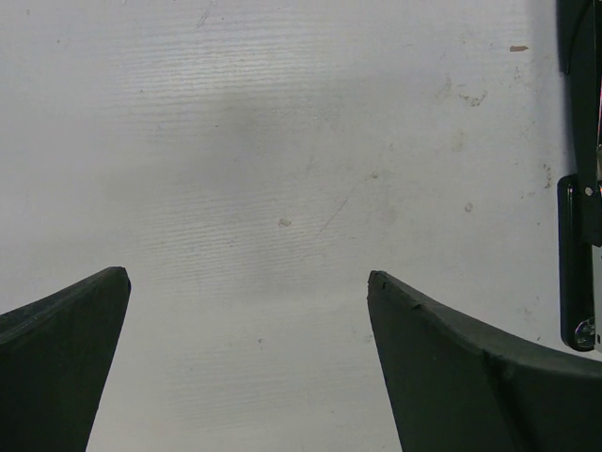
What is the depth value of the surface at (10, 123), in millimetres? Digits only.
247
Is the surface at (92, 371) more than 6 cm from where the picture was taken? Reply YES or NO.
YES
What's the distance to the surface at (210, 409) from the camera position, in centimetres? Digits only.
33.2
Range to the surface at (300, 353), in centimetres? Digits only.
32.9
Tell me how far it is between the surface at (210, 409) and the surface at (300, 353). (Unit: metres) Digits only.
0.091
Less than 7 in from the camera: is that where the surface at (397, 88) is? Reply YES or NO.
NO
